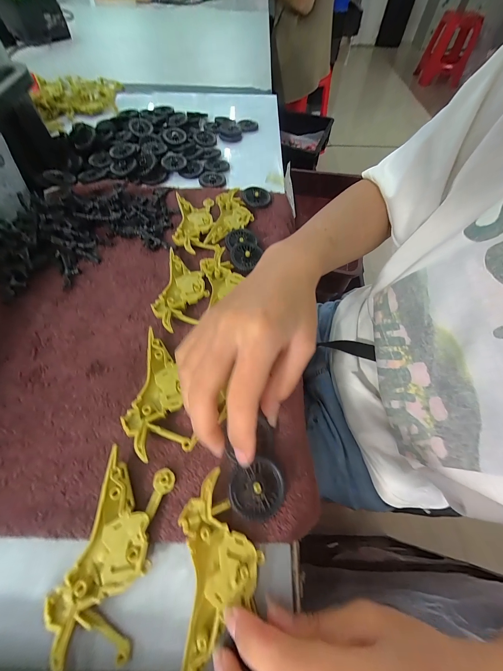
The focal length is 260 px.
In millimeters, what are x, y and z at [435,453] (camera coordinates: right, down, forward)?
(164, 105, 228)

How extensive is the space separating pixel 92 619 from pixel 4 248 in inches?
12.88

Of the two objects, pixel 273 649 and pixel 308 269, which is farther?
pixel 308 269

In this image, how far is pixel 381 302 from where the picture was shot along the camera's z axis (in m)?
0.267

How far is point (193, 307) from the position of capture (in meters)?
0.256

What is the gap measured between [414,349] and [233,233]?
0.747 feet

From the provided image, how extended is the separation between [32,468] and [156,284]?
182 millimetres

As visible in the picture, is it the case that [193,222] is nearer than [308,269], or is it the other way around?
[308,269]

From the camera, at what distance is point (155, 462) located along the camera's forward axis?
0.189 m

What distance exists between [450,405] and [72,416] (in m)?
0.316

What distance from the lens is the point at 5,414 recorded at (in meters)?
0.202

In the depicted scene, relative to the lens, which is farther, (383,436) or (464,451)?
(383,436)

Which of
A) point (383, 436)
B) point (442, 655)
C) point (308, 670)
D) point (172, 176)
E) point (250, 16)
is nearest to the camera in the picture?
point (308, 670)

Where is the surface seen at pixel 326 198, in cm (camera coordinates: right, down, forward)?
(28.0, -51.4, 95.5)

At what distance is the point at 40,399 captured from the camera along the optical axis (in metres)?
0.209

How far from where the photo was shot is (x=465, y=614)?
0.790 feet

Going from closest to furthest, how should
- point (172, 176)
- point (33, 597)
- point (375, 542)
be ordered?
point (33, 597) < point (172, 176) < point (375, 542)

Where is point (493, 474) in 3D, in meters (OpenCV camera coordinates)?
(0.182, 0.105, 0.192)

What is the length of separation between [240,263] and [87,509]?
244 millimetres

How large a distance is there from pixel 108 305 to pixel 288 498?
0.239 m

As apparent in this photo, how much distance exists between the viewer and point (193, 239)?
0.293 meters

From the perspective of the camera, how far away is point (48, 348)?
0.235 m

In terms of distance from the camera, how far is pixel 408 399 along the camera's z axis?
9.98 inches
